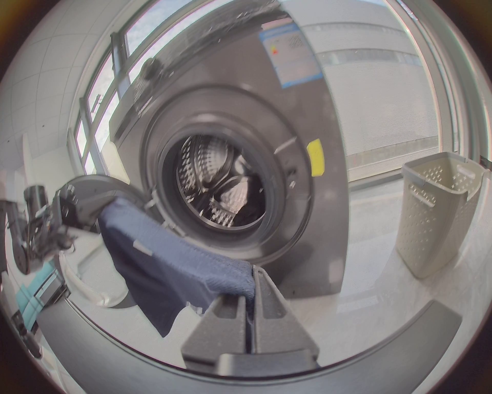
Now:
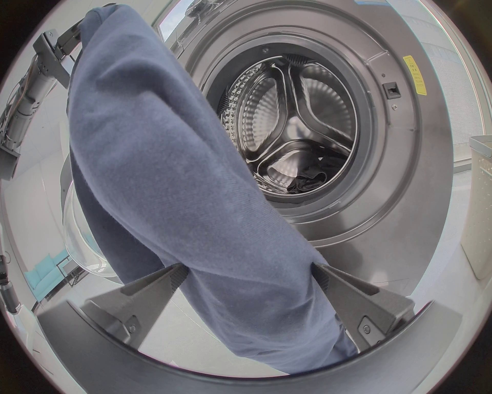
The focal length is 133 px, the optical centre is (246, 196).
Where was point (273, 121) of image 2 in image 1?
[223, 158]
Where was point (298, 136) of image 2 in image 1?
[244, 171]
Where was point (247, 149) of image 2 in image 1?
[203, 181]
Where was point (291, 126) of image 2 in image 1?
[238, 163]
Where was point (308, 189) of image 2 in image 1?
[246, 223]
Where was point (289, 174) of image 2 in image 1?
[239, 200]
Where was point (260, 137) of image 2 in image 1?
[215, 170]
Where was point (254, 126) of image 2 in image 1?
[209, 161]
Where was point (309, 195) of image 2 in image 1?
[244, 229]
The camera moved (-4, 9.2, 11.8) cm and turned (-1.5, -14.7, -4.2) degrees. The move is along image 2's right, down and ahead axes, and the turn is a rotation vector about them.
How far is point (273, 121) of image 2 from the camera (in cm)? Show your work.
Same point in image 1: (223, 158)
Lens distortion: too large to triangulate
Estimated depth: about 43.5 cm
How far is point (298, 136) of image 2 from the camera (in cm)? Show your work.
Same point in image 1: (244, 171)
Lens distortion: too large to triangulate
Estimated depth: about 41.6 cm
